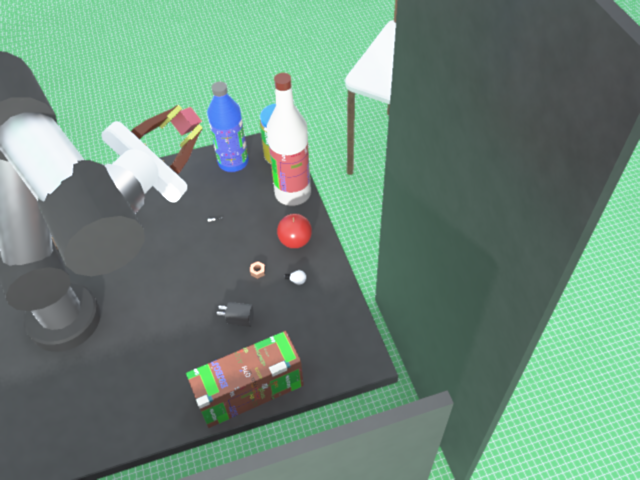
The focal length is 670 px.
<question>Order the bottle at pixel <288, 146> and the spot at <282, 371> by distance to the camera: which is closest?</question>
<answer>The spot at <282, 371>.</answer>
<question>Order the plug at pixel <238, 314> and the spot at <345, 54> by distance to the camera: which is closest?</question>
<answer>The plug at pixel <238, 314>.</answer>
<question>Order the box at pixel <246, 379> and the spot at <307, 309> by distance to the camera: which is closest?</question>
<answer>The box at pixel <246, 379>.</answer>
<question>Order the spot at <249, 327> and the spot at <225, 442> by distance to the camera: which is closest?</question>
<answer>The spot at <249, 327>.</answer>
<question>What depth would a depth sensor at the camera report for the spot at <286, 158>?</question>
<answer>About 4.1 feet.</answer>
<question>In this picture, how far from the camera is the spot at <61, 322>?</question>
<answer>About 3.8 feet.</answer>
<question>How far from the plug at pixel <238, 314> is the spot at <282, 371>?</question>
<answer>About 0.5 feet.</answer>
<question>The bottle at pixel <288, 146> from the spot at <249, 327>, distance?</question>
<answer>About 1.1 feet.</answer>
